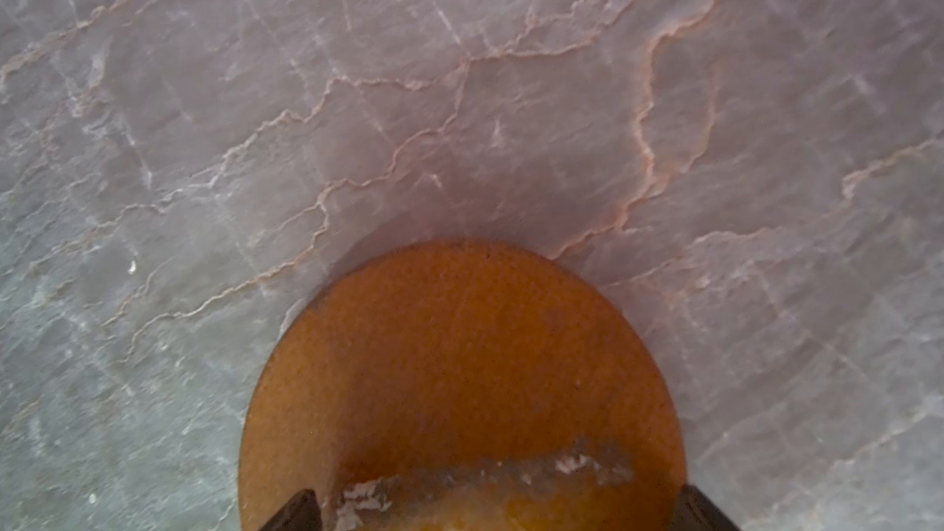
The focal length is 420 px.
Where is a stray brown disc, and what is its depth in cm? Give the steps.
Position in the image: (460, 368)
Edge pixels: (240, 451), (683, 451)
Apparent size = 683 - 240 = 443 px
Real size ~ 10.9 cm
Distance from the camera = focal length * real size / apparent size = 420 * 10.9 / 443 = 10.3 cm
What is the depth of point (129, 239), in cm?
12.4
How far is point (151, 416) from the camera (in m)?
0.120
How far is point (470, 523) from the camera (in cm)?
10.2
